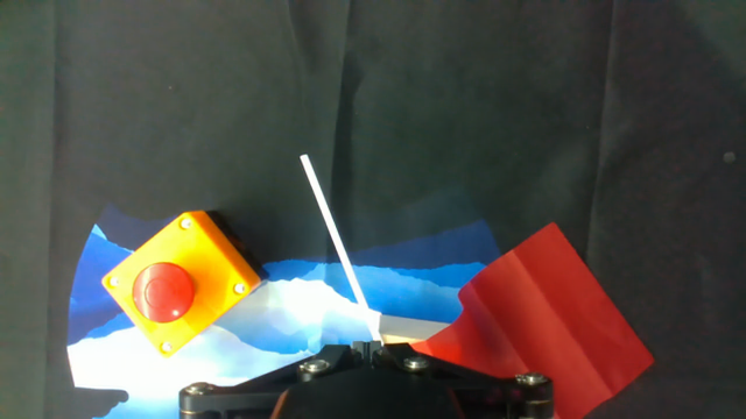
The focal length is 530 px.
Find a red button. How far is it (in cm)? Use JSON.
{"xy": [164, 285], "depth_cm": 34.1}
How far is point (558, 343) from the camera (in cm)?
42.2
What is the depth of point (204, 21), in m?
0.420
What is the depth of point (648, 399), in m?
0.425
